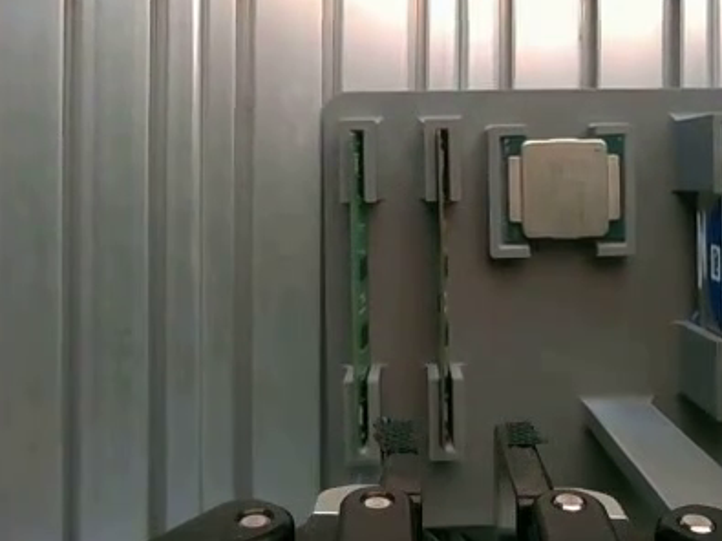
Query: Facing the same way as the lens, would the square silver processor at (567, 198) be off to your left or right?
Result: right
Query: To find the square silver processor in a copy of this photo rotated 180 degrees, should you look on the right or left?
Result: left
